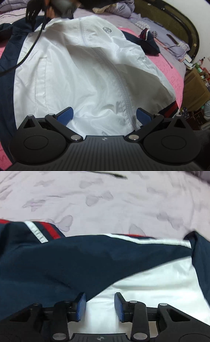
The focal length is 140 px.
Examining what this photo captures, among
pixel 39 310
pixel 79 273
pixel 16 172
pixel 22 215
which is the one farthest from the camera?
pixel 16 172

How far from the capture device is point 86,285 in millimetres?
132

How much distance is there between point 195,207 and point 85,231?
261 mm

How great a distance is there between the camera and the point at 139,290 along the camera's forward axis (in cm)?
13.7

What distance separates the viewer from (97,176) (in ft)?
0.94

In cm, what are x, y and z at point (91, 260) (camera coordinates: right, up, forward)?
(-1.4, -0.4, 13.4)

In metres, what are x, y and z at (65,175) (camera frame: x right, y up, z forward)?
(-0.094, 0.202, 0.287)

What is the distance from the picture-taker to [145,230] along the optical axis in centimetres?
21.3

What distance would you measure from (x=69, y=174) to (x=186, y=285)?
339 mm

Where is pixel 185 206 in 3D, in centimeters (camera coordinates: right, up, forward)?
(18.0, 11.4, 25.2)

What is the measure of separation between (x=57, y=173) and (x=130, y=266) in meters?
0.32

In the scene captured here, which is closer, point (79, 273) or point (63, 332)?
point (63, 332)

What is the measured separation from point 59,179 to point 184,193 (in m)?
0.31

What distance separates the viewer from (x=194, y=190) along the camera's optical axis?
11.62 inches

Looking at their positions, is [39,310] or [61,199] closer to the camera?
[39,310]

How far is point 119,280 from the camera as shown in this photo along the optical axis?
13.6 cm

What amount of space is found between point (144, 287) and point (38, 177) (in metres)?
0.36

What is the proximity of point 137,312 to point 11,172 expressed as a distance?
0.56 meters

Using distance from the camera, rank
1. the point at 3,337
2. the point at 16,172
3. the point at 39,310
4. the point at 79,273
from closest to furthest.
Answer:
the point at 3,337, the point at 39,310, the point at 79,273, the point at 16,172

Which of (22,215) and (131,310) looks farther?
(22,215)

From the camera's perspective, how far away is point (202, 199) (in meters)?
0.28

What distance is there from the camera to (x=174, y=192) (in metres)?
0.27

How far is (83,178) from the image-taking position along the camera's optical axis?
0.916ft
